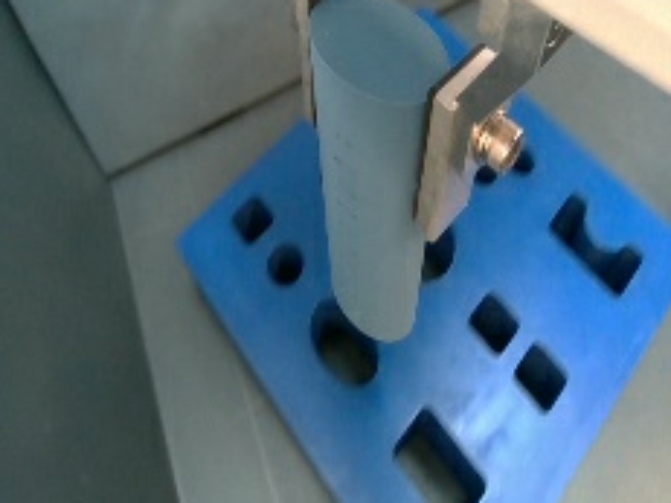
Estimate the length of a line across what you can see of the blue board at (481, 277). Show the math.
Real span ≈ 22.8 cm
Opposite edges: (305, 454), (595, 164)
Apparent span = sqrt((595 - 305)^2 + (454 - 164)^2) = 410 px
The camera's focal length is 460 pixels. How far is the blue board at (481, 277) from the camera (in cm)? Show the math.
Distance = focal length * real span / apparent span = 460 * 22.8 / 410 = 25.6 cm
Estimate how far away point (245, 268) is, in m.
0.274
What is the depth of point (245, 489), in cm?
27.5
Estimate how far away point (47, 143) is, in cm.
30.2
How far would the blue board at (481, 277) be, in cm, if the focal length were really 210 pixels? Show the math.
Distance = focal length * real span / apparent span = 210 * 22.8 / 410 = 11.7 cm
